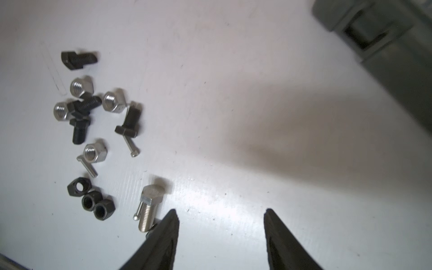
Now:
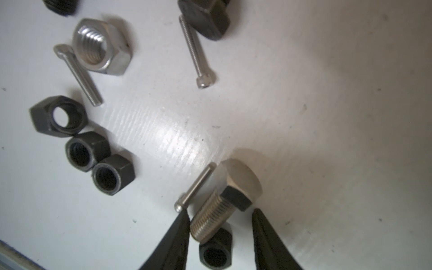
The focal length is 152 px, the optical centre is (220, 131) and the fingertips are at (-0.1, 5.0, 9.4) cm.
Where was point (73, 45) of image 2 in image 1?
[83, 154]
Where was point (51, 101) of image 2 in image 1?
[75, 180]
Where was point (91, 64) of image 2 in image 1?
[90, 160]
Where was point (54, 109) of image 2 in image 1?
[76, 183]
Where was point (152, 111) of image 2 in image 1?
[118, 172]
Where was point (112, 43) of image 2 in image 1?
[98, 149]
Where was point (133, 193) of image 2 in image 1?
[115, 218]
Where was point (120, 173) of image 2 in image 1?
[106, 206]
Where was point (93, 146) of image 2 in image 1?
[93, 196]
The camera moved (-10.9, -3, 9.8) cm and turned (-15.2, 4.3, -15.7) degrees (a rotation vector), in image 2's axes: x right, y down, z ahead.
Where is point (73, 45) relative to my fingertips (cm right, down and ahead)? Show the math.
Same point in image 1: (83, 154)
Lens distortion: small, but non-square pixels can throw off triangulation
Depth by eye ≈ 7.8 cm
Right of the camera ≈ -7.6 cm
Down from the camera ≈ -4.2 cm
From the fingertips = (right, down, depth) - fingertips = (-7.6, -4.2, 7.8) - (-0.1, 5.0, 9.4) = (-7.5, -9.2, -1.6) cm
Is that point where the fingertips would close? no
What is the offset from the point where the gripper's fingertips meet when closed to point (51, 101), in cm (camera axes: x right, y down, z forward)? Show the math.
Same point in image 1: (75, 180)
Lens distortion: small
With the camera's turn undone = (75, 180) rotated by (15.2, -4.3, 15.7) degrees = (51, 96)
Parallax in y = 96 - 101 = -5 px, too small to triangulate
Depth by eye ≈ 8.2 cm
Right of the camera = (x - centre x) × depth / focal length = (51 - 220) × 8.2 / 152 = -9.1 cm
Down from the camera = (y - centre y) × depth / focal length = (101 - 131) × 8.2 / 152 = -1.6 cm
From the fingertips = (right, down, depth) - fingertips = (-9.1, -1.6, 8.2) - (-0.1, 5.0, 9.4) = (-9.0, -6.6, -1.2) cm
Is that point where the fingertips would close? no
